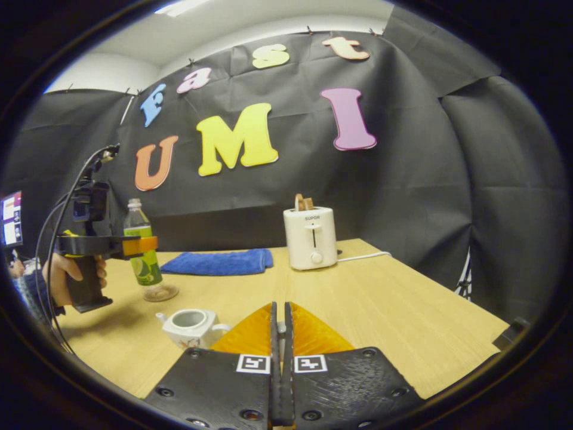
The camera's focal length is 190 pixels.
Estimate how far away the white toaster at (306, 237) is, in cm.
47.7
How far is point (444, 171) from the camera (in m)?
0.486
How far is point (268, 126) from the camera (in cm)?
67.3
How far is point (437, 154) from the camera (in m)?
0.490
